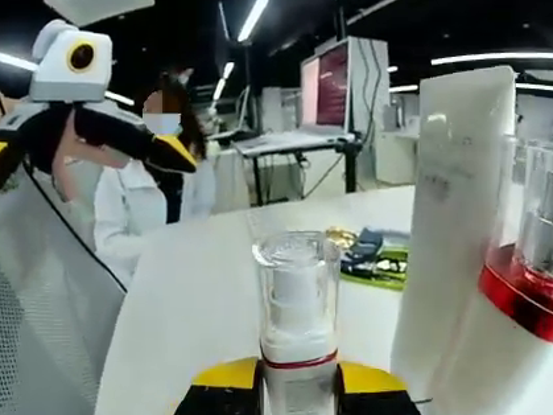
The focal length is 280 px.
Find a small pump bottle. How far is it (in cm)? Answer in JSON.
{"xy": [297, 341], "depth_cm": 8.6}
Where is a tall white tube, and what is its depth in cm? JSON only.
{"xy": [459, 234], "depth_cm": 8.8}
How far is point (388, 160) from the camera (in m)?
3.550
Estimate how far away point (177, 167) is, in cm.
20.8
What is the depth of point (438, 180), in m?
0.098
